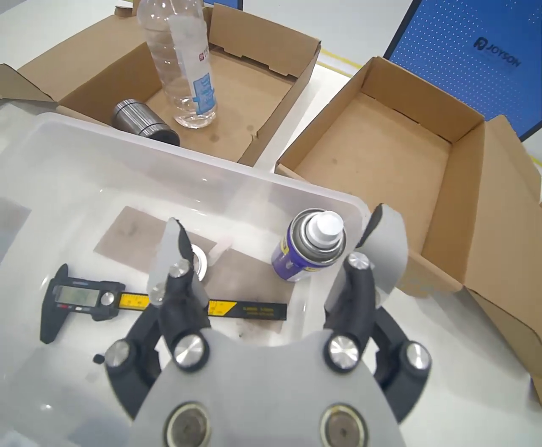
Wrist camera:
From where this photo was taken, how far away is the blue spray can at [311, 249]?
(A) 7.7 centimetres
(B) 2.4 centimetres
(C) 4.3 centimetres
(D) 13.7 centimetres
D
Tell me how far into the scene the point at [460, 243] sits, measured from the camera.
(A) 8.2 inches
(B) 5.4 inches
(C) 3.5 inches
A
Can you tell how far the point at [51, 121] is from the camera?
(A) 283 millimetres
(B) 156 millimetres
B
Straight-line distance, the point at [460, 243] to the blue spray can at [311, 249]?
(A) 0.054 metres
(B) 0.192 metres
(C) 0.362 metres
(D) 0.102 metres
B
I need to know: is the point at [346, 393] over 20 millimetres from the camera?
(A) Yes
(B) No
A
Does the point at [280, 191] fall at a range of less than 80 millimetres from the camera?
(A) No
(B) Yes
A
